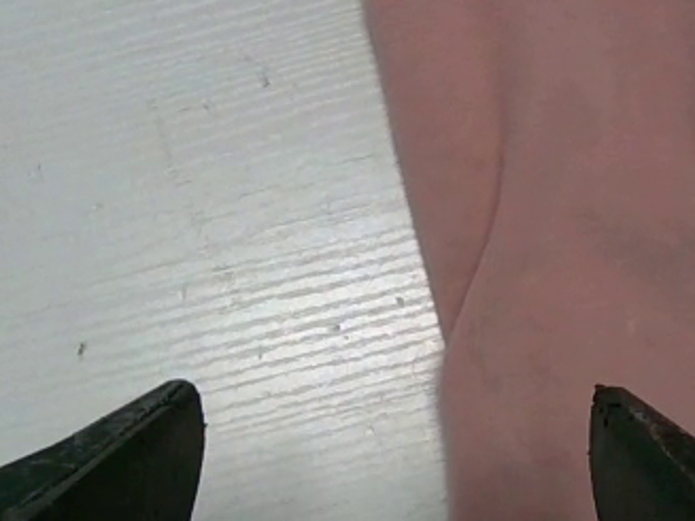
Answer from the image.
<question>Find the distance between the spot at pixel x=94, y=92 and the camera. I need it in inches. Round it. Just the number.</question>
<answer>10</answer>
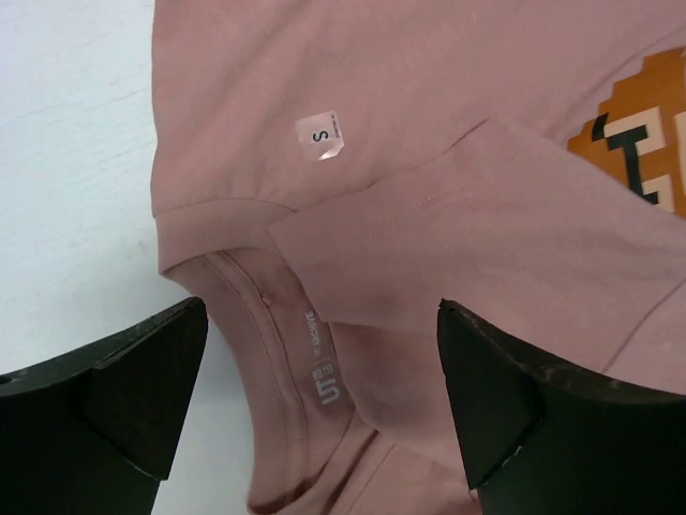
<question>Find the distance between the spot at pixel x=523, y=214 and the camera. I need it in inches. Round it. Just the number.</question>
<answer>8</answer>
